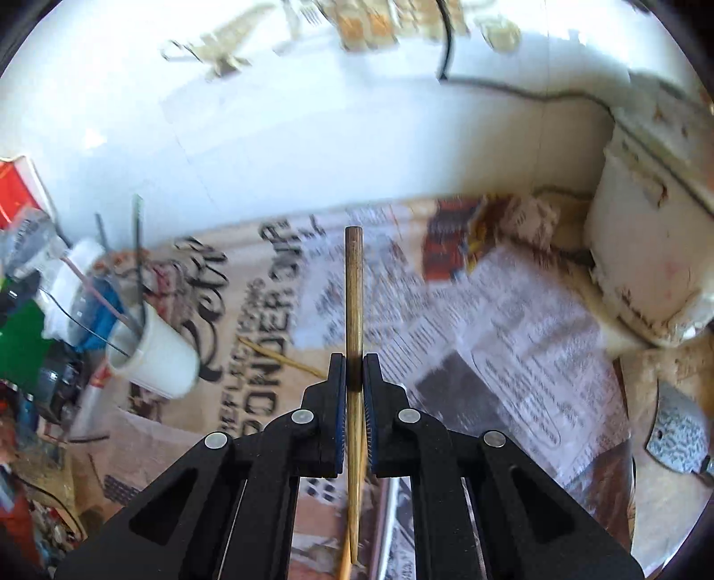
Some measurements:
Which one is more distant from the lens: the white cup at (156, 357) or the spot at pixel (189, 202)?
The spot at pixel (189, 202)

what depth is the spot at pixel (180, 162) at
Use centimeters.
27.7 cm

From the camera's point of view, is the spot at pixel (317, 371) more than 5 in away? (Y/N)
Y

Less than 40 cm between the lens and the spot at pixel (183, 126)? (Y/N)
Y

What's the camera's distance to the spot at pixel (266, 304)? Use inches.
13.1 in

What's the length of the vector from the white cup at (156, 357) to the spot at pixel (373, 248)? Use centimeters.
29.1 cm

